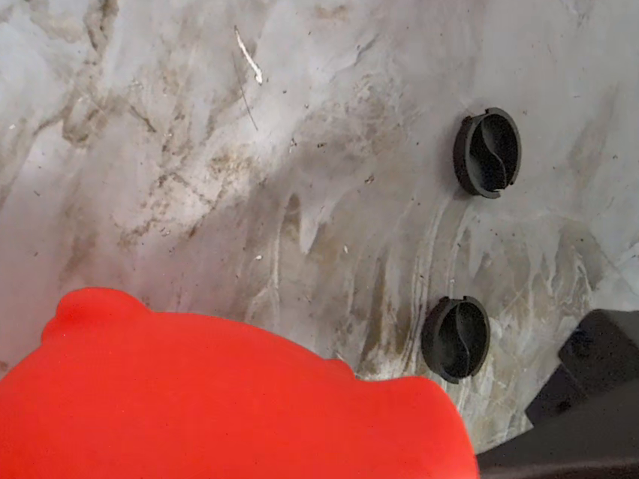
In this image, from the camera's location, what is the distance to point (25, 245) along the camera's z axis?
0.432 ft

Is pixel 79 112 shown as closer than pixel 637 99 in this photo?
Yes

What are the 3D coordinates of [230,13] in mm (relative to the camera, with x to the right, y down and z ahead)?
(-31, -71, 176)

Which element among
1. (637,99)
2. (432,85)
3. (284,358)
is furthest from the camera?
(637,99)

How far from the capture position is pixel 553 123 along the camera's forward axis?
0.290 metres

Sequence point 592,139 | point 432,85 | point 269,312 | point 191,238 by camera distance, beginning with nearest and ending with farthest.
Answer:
point 191,238
point 269,312
point 432,85
point 592,139

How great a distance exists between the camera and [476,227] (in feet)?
0.847

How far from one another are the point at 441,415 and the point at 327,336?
0.358 ft

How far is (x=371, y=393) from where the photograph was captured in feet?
0.326

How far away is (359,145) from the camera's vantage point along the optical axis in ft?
0.699

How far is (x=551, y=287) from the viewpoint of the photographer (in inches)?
11.63

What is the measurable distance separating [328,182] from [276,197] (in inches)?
0.95

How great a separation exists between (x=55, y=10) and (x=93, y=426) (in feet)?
0.386

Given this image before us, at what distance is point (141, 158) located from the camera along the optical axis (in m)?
0.155

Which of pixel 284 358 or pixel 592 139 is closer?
pixel 284 358

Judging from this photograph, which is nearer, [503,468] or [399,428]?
[399,428]

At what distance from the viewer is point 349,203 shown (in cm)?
21.1

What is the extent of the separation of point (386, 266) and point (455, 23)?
101 millimetres

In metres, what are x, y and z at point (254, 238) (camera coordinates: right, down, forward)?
(-0.024, 0.000, 0.183)

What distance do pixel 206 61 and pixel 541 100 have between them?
17.7 centimetres

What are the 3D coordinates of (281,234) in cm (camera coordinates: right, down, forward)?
(-1.5, -0.1, 19.0)

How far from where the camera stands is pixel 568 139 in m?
0.298
